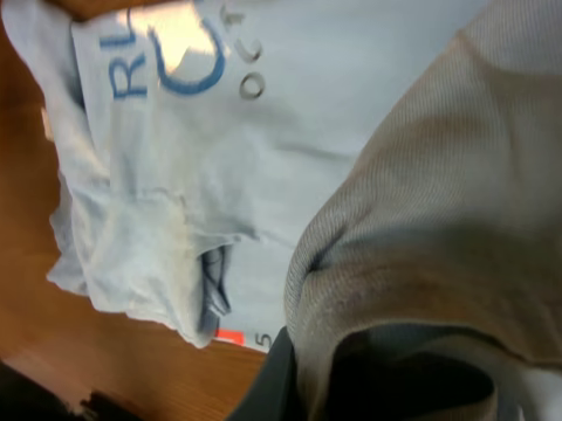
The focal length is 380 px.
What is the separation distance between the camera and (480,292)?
0.313 feet

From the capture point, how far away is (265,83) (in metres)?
0.205

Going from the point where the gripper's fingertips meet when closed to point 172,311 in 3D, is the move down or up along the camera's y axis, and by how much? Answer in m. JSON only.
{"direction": "down", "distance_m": 0.042}

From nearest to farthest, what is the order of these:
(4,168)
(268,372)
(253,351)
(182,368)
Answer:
1. (268,372)
2. (253,351)
3. (182,368)
4. (4,168)

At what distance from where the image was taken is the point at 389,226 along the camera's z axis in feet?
0.306

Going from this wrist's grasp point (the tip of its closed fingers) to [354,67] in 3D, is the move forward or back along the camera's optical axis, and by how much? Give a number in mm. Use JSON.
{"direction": "forward", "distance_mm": 77}

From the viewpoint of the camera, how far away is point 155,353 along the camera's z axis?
38.6cm

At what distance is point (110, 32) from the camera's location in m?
0.251

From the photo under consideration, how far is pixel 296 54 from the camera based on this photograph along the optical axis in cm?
18.7

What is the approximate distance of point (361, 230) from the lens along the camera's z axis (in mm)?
92

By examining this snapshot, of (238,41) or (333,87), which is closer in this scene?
(333,87)

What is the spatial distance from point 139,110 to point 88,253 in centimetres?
14.1

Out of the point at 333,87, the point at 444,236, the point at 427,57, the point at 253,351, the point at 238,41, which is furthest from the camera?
the point at 253,351

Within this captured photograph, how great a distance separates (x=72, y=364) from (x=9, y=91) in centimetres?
36.5

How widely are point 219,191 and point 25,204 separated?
33.7 cm

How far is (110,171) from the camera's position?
0.873 feet

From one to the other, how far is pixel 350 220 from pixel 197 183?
0.510 ft

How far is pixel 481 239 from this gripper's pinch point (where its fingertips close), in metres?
0.055

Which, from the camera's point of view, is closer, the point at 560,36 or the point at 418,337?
the point at 418,337

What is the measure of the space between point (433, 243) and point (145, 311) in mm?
300

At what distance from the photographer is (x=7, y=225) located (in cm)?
51.0

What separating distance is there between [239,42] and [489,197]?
0.157 meters

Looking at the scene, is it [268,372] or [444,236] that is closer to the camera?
[268,372]

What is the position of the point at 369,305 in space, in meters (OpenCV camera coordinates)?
(0.018, 0.019, 0.075)

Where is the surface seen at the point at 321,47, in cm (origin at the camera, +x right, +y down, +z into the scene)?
(1.9, -7.7, 17.8)

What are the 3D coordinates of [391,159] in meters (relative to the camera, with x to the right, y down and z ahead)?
(0.029, -0.013, 0.099)

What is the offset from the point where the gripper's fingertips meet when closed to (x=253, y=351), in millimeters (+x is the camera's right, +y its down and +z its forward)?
(-28, 72, 194)
